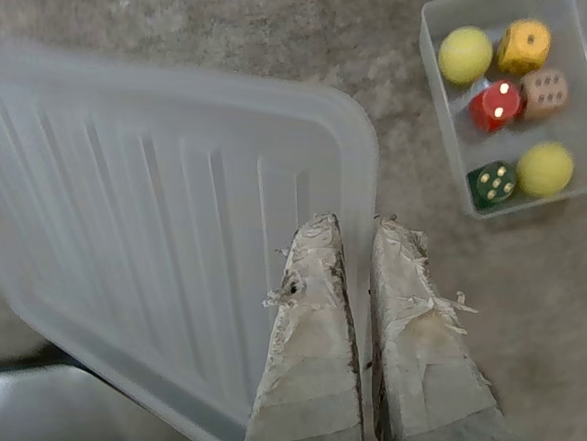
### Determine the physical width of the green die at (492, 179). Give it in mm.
59 millimetres

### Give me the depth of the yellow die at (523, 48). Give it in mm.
567 millimetres

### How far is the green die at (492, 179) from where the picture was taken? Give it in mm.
573 millimetres

